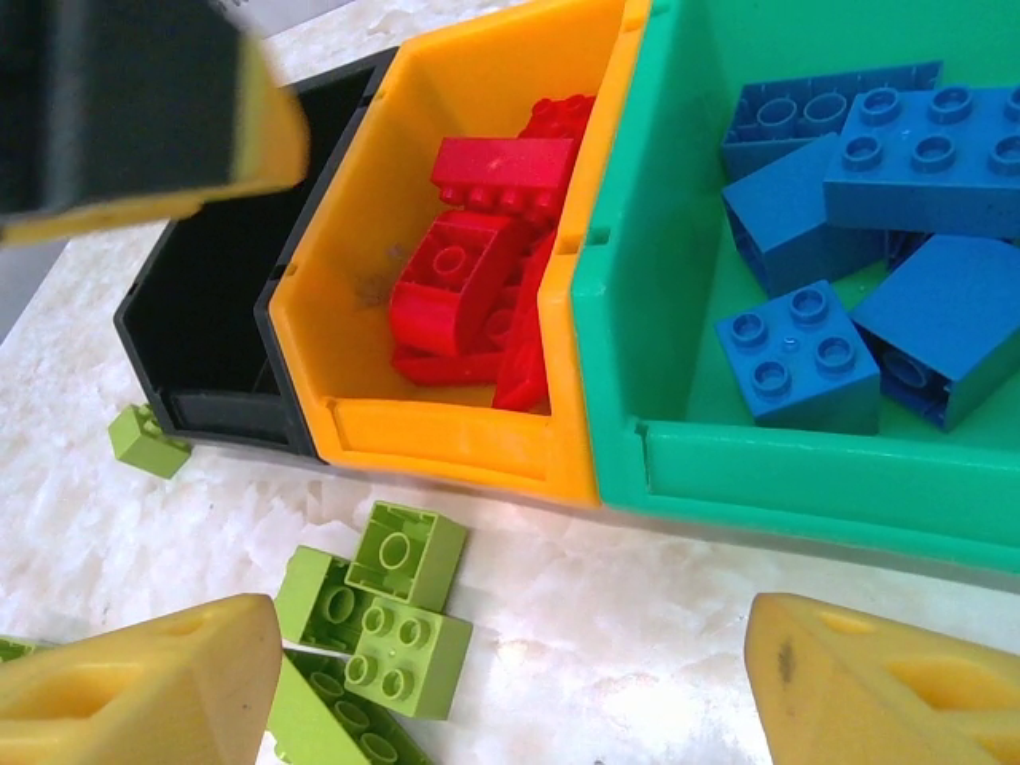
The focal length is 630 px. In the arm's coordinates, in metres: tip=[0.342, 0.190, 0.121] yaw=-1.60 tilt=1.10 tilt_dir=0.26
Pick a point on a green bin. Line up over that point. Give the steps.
Green bin: pixel (915, 490)
Spot straight below the gripper: (705, 702)
Offset right in the picture ≈ 0.062 m
Offset up in the picture ≈ 0.034 m
Picture right, in the arm's axes = (cos(yaw), sin(yaw)) = (cos(-1.60), sin(-1.60)) = (-0.029, -1.000)
Picture up, in the arm's axes = (-sin(yaw), cos(yaw)) = (1.000, -0.029)
Move = offset right × picture right + offset up × picture up = 0.062 × (-0.029, -1.000) + 0.034 × (1.000, -0.029) = (0.032, -0.063) m
New position = tip + move = (0.342, 0.190) + (0.032, -0.063) = (0.374, 0.127) m
Length of the move = √(0.032² + (-0.063)²) = 0.071 m
Lined up before moving (within 0.02 m)? 0.071 ≥ 0.02, so no
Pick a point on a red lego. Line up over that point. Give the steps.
Red lego: pixel (448, 287)
Spot straight below the gripper: (705, 702)
Offset right in the picture ≈ -0.061 m
Offset up in the picture ≈ 0.142 m
Picture right, in the arm's axes = (cos(yaw), sin(yaw)) = (cos(-1.60), sin(-1.60)) = (-0.029, -1.000)
Picture up, in the arm's axes = (-sin(yaw), cos(yaw)) = (1.000, -0.029)
Move = offset right × picture right + offset up × picture up = -0.061 × (-0.029, -1.000) + 0.142 × (1.000, -0.029) = (0.144, 0.057) m
New position = tip + move = (0.342, 0.190) + (0.144, 0.057) = (0.486, 0.247) m
Length of the move = √(0.144² + 0.057²) = 0.155 m
Lined up before moving (within 0.02 m)? 0.155 ≥ 0.02, so no
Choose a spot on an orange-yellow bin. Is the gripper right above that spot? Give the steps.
Orange-yellow bin: pixel (469, 78)
Spot straight below the gripper: (705, 702)
Offset right in the picture ≈ -0.043 m
Offset up in the picture ≈ 0.238 m
Picture right, in the arm's axes = (cos(yaw), sin(yaw)) = (cos(-1.60), sin(-1.60)) = (-0.029, -1.000)
Picture up, in the arm's axes = (-sin(yaw), cos(yaw)) = (1.000, -0.029)
Move = offset right × picture right + offset up × picture up = -0.043 × (-0.029, -1.000) + 0.238 × (1.000, -0.029) = (0.239, 0.036) m
New position = tip + move = (0.342, 0.190) + (0.239, 0.036) = (0.581, 0.226) m
Length of the move = √(0.239² + 0.036²) = 0.242 m
Lined up (within 0.02 m)? 0.242 ≥ 0.02, so no
